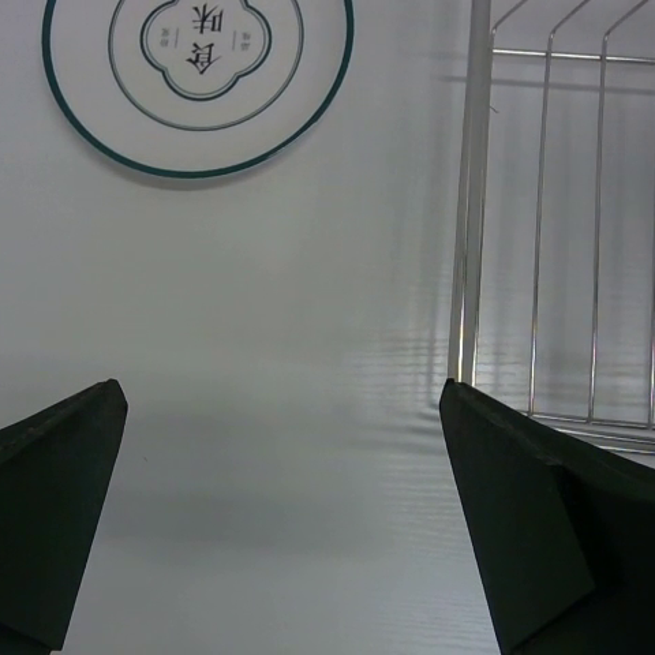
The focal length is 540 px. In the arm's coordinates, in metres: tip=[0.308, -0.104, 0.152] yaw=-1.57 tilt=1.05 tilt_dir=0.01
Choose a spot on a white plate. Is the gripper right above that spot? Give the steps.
White plate: at (182, 88)
Going straight down, the gripper lands at: (295, 408)
Offset right in the picture ~ -0.065 m
Offset up in the picture ~ 0.188 m
Picture right, in the arm's axes = (cos(yaw), sin(yaw)) = (cos(-1.57), sin(-1.57)) = (0.001, -1.000)
Picture up, in the arm's axes = (-sin(yaw), cos(yaw)) = (1.000, 0.001)
Move = offset right * picture right + offset up * picture up = -0.065 * (0.001, -1.000) + 0.188 * (1.000, 0.001) = (0.188, 0.065) m
New position = tip + move = (0.308, -0.104) + (0.188, 0.065) = (0.496, -0.039) m
Length of the move = sqrt(0.188**2 + 0.065**2) = 0.199 m
Lined up (within 0.02 m)? 0.199 >= 0.02, so no
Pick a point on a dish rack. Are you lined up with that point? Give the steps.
Dish rack: at (594, 296)
Going straight down, the gripper lands at: (295, 408)
Offset right in the picture ~ 0.166 m
Offset up in the picture ~ 0.058 m
Picture right, in the arm's axes = (cos(yaw), sin(yaw)) = (cos(-1.57), sin(-1.57)) = (0.001, -1.000)
Picture up, in the arm's axes = (-sin(yaw), cos(yaw)) = (1.000, 0.001)
Move = offset right * picture right + offset up * picture up = 0.166 * (0.001, -1.000) + 0.058 * (1.000, 0.001) = (0.058, -0.166) m
New position = tip + move = (0.308, -0.104) + (0.058, -0.166) = (0.366, -0.270) m
Length of the move = sqrt(0.058**2 + (-0.166)**2) = 0.176 m
Lined up (within 0.02 m)? 0.176 >= 0.02, so no
